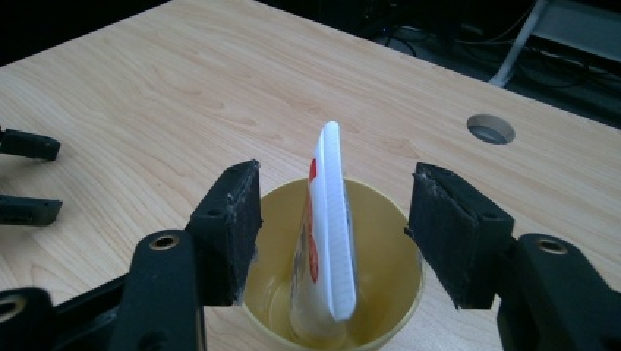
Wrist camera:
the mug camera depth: 16.5 cm
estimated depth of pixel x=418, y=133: 33.7 cm
